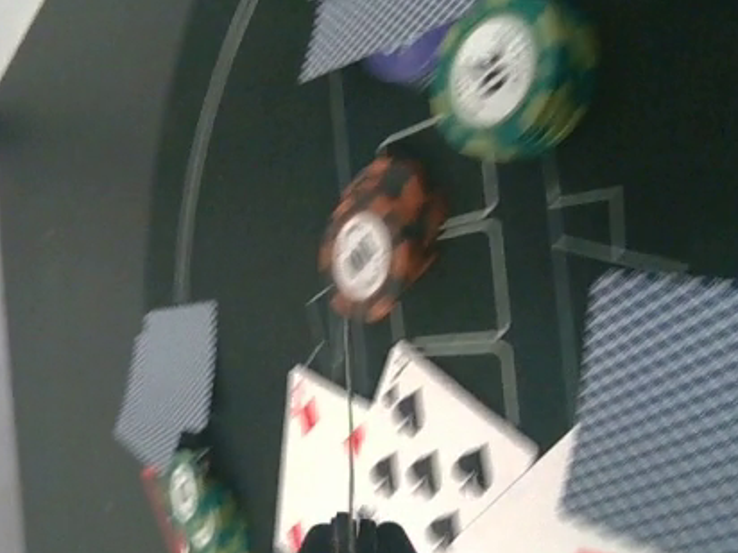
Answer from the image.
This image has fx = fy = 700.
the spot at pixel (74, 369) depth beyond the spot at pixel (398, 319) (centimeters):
28.1
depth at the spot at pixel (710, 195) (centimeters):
15.6
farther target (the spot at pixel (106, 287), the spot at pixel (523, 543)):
spot at pixel (106, 287)
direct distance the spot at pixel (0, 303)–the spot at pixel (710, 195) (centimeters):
76.2
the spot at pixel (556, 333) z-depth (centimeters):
18.6
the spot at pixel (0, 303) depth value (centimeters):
74.8
